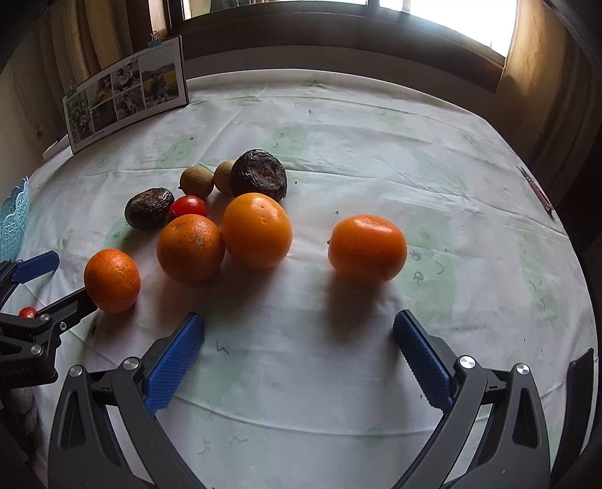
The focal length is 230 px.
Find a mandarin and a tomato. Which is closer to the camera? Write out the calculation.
Mandarin: pixel (367, 246), depth ~ 10.5 cm
Tomato: pixel (189, 204), depth ~ 13.4 cm
Depths: 10.5 < 13.4
Answer: mandarin
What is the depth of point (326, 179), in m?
0.176
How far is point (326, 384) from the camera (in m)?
0.095
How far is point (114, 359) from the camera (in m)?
0.094
